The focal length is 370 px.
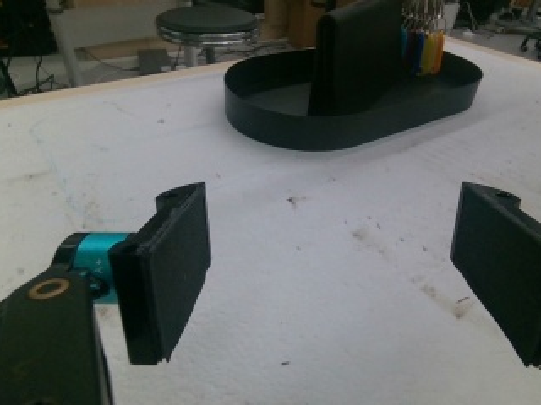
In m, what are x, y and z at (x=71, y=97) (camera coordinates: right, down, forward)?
(-0.191, -0.102, 0.369)

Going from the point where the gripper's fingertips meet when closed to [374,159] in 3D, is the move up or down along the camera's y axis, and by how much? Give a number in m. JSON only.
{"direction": "up", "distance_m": 0.042}

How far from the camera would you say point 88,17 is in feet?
5.238

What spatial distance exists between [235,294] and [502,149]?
0.884ft

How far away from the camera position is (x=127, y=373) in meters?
0.156

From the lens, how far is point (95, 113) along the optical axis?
0.342 metres

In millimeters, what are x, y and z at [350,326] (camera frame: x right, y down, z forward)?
(38, 59, 172)

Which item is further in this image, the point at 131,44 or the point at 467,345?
the point at 131,44

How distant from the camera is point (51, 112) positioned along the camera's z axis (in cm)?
34.1

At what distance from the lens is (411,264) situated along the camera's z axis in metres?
0.203

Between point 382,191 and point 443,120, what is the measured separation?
0.149m

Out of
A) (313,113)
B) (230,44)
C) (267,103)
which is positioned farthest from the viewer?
(230,44)

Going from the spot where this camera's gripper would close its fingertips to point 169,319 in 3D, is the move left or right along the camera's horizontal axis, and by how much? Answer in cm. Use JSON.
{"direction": "left", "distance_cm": 4.0}

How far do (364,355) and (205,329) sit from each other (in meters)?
0.073

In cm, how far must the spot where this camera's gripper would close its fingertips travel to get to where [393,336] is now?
8.7

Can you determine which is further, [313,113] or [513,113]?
[513,113]

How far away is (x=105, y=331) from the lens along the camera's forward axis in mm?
171

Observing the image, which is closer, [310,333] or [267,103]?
[310,333]

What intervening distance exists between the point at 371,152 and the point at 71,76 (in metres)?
1.709

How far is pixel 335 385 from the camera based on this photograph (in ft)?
0.493

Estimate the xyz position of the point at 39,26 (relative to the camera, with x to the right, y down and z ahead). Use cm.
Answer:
(-128.1, -98.6, 214.1)

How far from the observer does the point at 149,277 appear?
0.072m

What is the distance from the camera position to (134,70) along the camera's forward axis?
2163 millimetres

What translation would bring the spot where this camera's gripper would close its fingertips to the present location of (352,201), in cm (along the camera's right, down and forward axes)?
(3.7, -0.8, 13.4)

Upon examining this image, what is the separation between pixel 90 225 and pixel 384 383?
18.3 centimetres

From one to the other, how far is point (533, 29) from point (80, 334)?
4.033m

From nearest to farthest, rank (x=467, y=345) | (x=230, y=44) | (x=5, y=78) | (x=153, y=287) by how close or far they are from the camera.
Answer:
(x=153, y=287) → (x=467, y=345) → (x=230, y=44) → (x=5, y=78)
